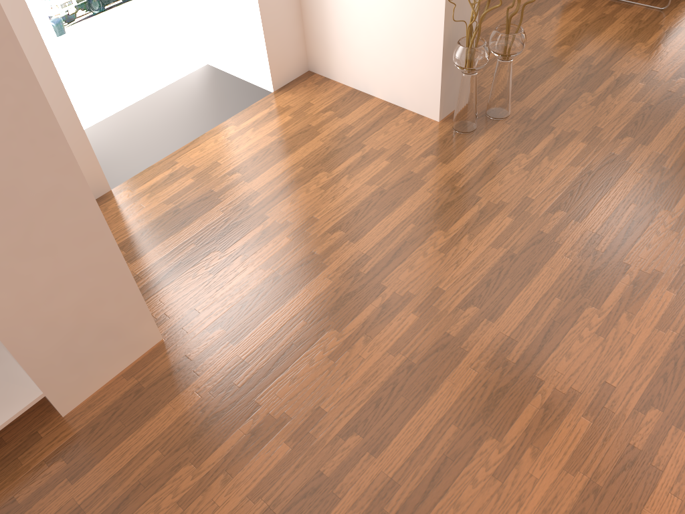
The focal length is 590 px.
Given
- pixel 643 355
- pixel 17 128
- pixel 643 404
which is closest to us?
pixel 17 128

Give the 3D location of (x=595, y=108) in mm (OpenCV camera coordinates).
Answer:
(1553, -909, 3638)

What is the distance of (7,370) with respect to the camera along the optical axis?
2.36 m

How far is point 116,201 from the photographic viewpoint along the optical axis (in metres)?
3.35

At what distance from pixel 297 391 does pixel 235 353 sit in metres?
0.34

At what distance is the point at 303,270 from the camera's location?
287 centimetres

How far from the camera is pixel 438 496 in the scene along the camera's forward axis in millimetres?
2073

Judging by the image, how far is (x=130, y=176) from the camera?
4.35 meters

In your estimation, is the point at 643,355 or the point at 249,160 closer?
the point at 643,355

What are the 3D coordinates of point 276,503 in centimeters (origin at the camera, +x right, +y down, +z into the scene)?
(-23, 87, 210)

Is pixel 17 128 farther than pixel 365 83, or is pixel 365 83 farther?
pixel 365 83

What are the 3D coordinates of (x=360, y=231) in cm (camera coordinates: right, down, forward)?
(9, -13, 303)

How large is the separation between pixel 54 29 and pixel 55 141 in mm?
3653

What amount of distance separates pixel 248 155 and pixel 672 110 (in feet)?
8.42

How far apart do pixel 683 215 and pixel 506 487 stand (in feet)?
5.72

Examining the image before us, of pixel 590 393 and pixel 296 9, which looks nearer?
pixel 590 393

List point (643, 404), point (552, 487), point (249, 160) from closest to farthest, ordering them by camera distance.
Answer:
point (552, 487) → point (643, 404) → point (249, 160)

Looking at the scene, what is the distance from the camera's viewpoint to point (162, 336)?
2649 millimetres

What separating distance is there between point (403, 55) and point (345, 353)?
1944 mm

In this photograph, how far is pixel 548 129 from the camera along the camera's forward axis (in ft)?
11.6

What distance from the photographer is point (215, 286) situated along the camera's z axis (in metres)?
2.84

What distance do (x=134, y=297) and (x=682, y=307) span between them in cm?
231

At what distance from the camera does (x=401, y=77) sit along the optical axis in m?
3.66
